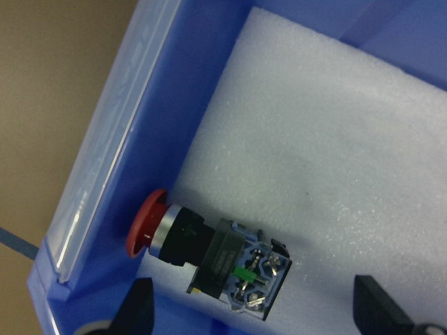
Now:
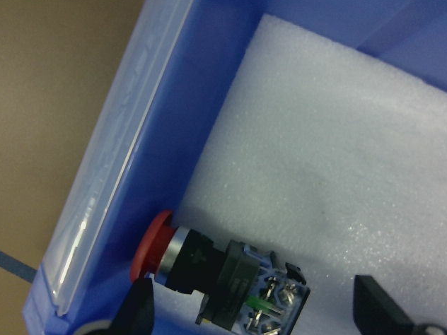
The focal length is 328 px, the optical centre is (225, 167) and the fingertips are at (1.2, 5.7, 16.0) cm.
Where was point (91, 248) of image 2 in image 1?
[90, 222]
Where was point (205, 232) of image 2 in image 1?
[197, 210]
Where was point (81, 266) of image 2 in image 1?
[81, 239]
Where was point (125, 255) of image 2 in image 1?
[121, 230]
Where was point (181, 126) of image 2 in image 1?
[174, 112]
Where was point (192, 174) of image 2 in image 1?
[185, 157]
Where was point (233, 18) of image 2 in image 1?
[223, 10]
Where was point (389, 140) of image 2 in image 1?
[369, 126]
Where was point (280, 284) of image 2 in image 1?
[264, 257]
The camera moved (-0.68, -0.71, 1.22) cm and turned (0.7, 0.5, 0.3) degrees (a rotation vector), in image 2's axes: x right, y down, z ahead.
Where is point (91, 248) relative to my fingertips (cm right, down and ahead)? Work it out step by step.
Same point in image 1: (90, 222)
Lens distortion: small
Without the rotation = (90, 222) rotated by (-0.7, -0.5, -0.3) degrees = (87, 227)
Shift in y = 227 - 248 = -21 px
Pixels from centre = 227 - 167 = 60 px
Depth = (focal length * move down - pixels from centre * move ahead) / shift = (328 * (-0.71) - 60 * 1.22) / (-21) = (-232.88 - 73.2) / (-21) = -306.08 / (-21) = 14.6 cm
Right of the camera = (x - centre x) * depth / focal length = (91 - 225) * 14.6 / 328 = -6.0 cm
Down from the camera = (y - centre y) * depth / focal length = (248 - 167) * 14.6 / 328 = 3.6 cm
From the fingertips = (right, down, depth) - fingertips = (-6.0, 3.6, 14.6) - (1.2, 5.7, 16.0) = (-7.2, -2.1, -1.4) cm
Is that point where the fingertips would close? no
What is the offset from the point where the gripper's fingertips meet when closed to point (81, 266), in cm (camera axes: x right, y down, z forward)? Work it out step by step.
Same point in image 1: (81, 239)
Lens distortion: small
Without the rotation = (81, 239) rotated by (-0.7, -0.5, -0.3) degrees = (78, 244)
Shift in y = 244 - 266 = -22 px
Pixels from centre = 244 - 167 = 77 px
Depth = (focal length * move down - pixels from centre * move ahead) / shift = (328 * (-0.71) - 77 * 1.22) / (-22) = (-232.88 - 93.94) / (-22) = -326.82 / (-22) = 14.9 cm
Right of the camera = (x - centre x) * depth / focal length = (81 - 225) * 14.9 / 328 = -6.5 cm
Down from the camera = (y - centre y) * depth / focal length = (266 - 167) * 14.9 / 328 = 4.5 cm
From the fingertips = (right, down, depth) - fingertips = (-6.5, 4.5, 14.9) - (1.2, 5.7, 16.0) = (-7.7, -1.2, -1.1) cm
Is that point where the fingertips would close? no
